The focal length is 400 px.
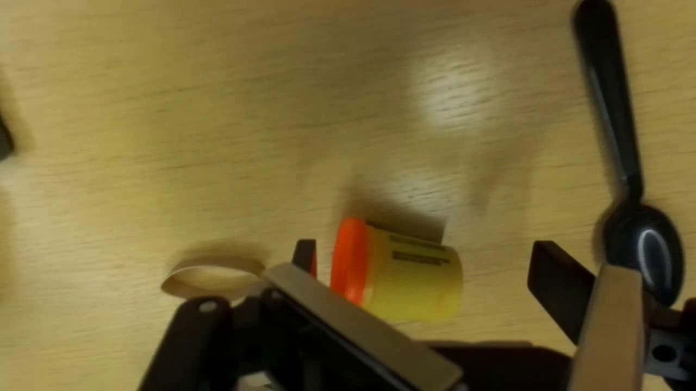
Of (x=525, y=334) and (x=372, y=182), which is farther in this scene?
(x=525, y=334)

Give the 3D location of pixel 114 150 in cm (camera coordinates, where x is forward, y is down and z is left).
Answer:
(19.9, -2.4, 11.7)

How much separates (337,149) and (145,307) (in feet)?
0.490

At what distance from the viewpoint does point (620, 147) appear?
0.597 feet

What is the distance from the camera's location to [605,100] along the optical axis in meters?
0.176

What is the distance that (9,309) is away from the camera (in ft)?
0.784

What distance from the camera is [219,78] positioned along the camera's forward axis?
184 mm

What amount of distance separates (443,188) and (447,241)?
30 millimetres

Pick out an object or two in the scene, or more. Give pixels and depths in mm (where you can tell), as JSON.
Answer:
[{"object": "black spoon", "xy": [641, 239], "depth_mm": 191}, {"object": "tan ring", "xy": [215, 277]}]

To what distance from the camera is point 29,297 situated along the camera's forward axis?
9.25 inches

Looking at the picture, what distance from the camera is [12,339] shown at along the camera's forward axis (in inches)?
9.76

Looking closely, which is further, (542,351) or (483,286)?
(483,286)

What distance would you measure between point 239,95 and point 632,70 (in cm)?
17.7

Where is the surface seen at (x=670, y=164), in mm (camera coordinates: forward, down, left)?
(191, -16, -153)

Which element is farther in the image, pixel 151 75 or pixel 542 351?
pixel 151 75

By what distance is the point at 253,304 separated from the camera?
11.2 centimetres

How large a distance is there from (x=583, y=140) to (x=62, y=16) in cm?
24.4

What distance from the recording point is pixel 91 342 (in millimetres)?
246
